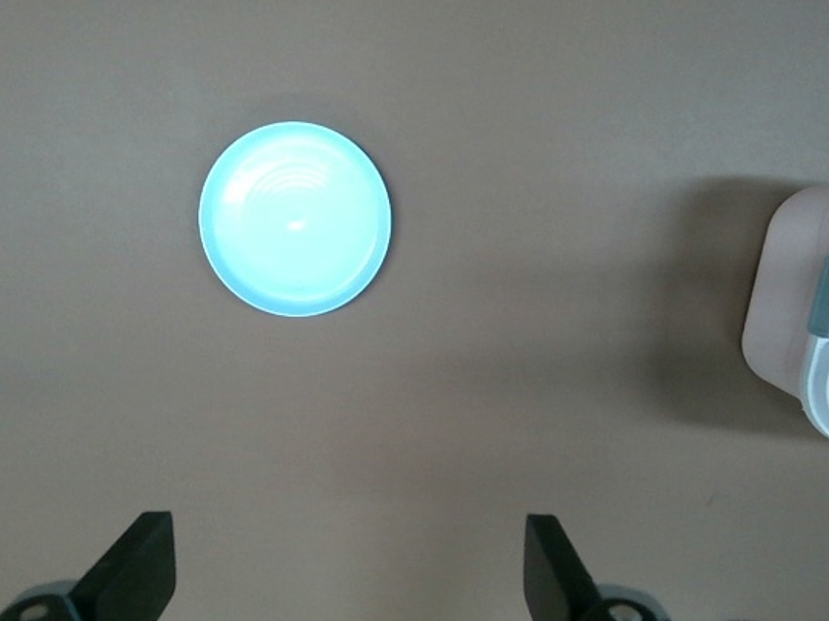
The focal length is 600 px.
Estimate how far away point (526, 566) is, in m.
0.151
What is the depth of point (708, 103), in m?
0.566
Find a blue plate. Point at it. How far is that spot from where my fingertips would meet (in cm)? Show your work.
Where the fingertips would meet: at (348, 548), depth ≈ 16.4 cm
Blue plate: at (294, 200), depth ≈ 58.4 cm
Forward = object depth - fingertip depth = 58.4 - 16.4 = 42.0 cm
Right of the fingertips ≈ -8.0 cm
Down from the fingertips ≈ -18.3 cm
Straight-line distance = √(forward² + right² + down²) = √(42.0² + (-8.0)² + (-18.3)²) = 46.5 cm
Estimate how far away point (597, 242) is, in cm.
59.1
